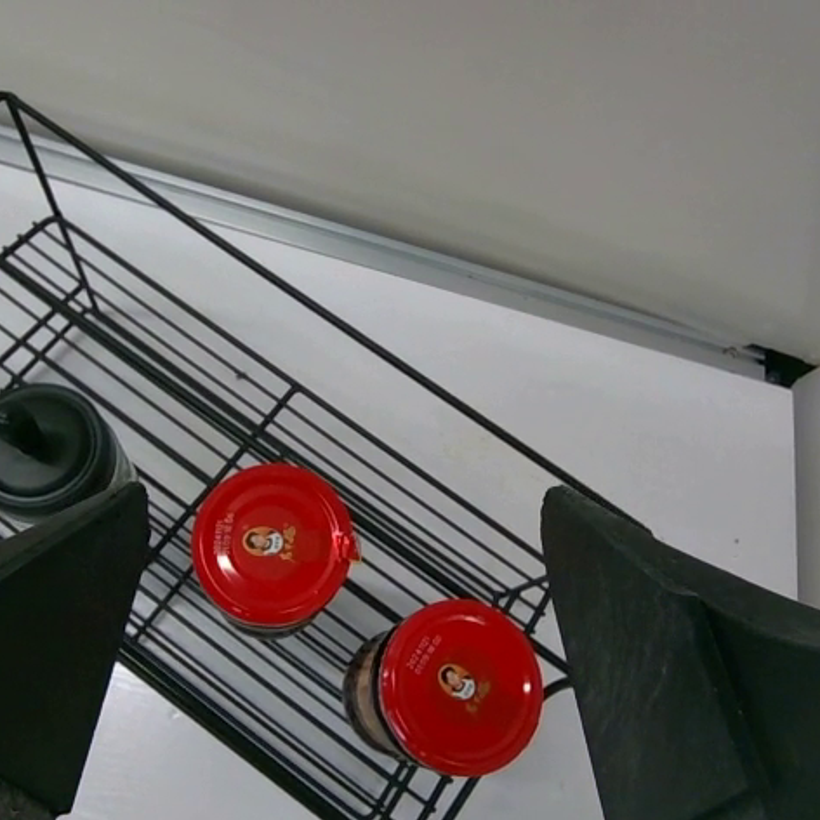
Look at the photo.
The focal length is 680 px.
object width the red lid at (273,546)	6.5 cm.
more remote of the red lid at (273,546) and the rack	The rack.
